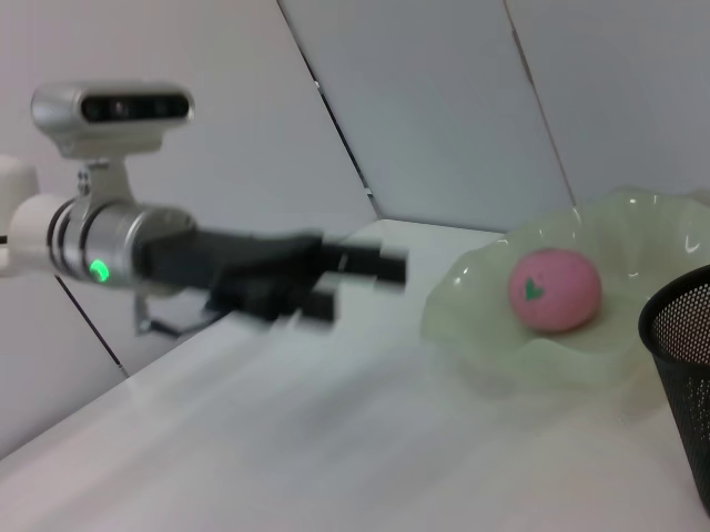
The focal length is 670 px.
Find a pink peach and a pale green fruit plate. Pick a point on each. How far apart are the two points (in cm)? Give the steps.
Pink peach: at (555, 290), depth ≈ 48.2 cm
Pale green fruit plate: at (477, 316), depth ≈ 53.5 cm
Gap in the image plane ≈ 5.1 cm
Depth gap = 53.5 − 48.2 = 5.3 cm
Distance = √(gap in the image plane² + depth gap²) = √(5.1² + 5.3²) = 7.4 cm
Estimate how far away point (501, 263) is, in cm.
56.3
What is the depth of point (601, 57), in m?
0.496
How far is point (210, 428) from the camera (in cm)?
63.1
